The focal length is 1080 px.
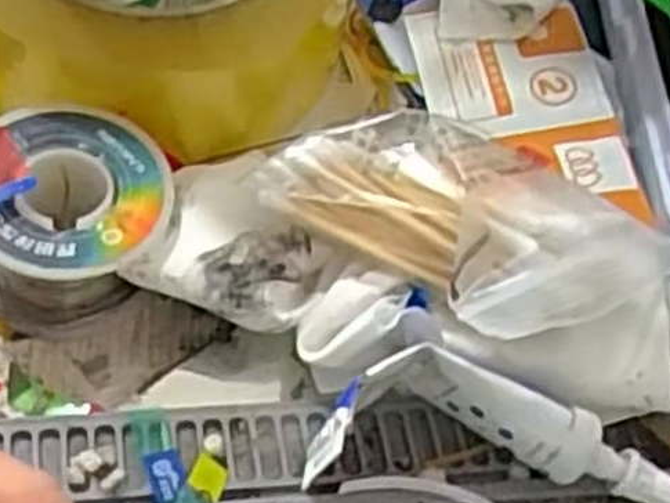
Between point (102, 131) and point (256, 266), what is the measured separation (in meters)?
0.053

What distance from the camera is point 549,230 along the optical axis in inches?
10.18

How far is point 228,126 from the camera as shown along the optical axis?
315 millimetres

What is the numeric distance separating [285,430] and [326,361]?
2.0 cm

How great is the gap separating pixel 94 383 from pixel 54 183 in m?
0.052

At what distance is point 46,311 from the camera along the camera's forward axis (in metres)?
0.272

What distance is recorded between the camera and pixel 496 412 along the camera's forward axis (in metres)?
0.257

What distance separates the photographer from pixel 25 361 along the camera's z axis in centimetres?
27.0

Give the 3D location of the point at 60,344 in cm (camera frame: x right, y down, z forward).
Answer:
(-7.1, 2.4, 27.3)

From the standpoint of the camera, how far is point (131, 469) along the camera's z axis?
25.0cm

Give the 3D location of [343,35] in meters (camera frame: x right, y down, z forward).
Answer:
(0.002, -0.068, 0.347)

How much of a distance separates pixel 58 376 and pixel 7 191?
4.8 centimetres

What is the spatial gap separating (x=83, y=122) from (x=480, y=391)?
0.121 metres

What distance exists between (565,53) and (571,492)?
134 mm

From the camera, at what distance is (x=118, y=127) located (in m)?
0.279

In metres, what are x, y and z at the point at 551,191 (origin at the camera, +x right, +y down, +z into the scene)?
(0.051, -0.014, 0.265)

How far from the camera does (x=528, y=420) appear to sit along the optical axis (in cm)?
25.7

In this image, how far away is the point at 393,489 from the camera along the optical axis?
258mm
